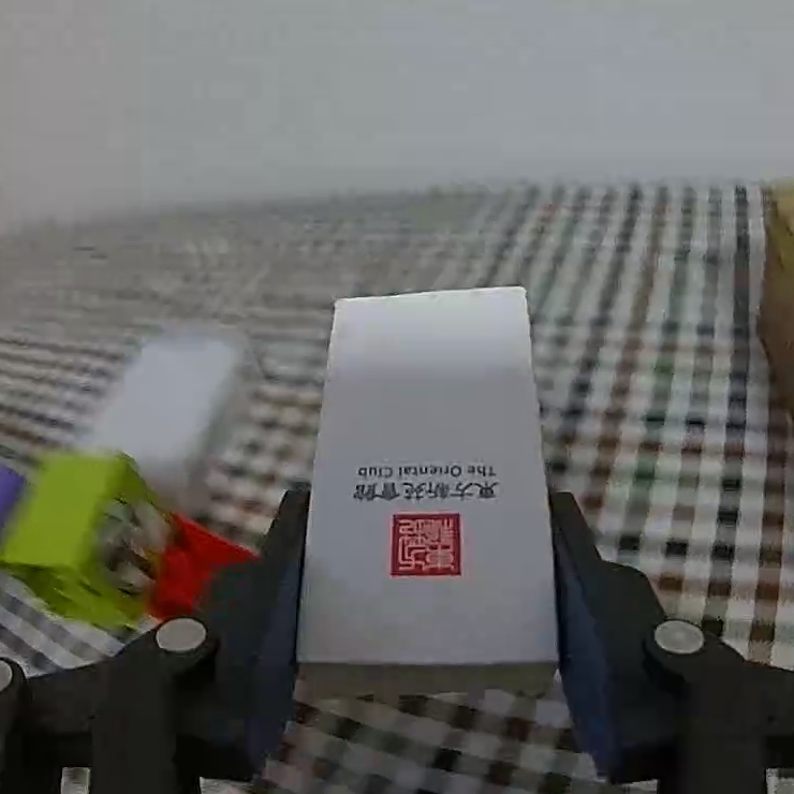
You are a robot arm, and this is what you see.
the white box @ x=430, y=542 grip opening - 3.9cm
the white box @ x=430, y=542 camera distance - 10.2cm
